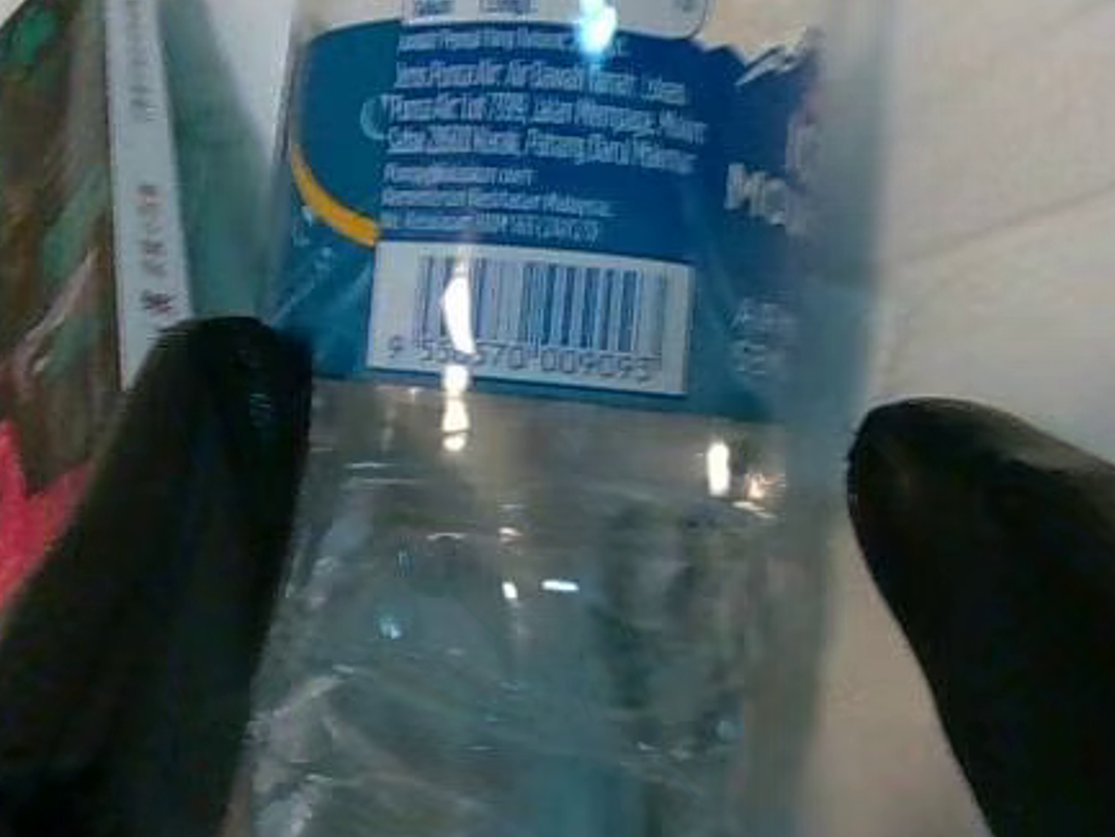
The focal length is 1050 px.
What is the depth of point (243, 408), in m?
0.089
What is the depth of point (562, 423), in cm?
9.7
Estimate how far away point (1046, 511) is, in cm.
7.3
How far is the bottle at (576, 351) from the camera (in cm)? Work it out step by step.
Physical size ≈ 4.8 cm
Edges: (305, 339), (789, 362)
Size in pixels = √((789 - 305)² + (362 - 339)²) = 485 px
Depth = focal length · physical size / size in pixels = 1050 · 4.8 / 485 = 10.4 cm
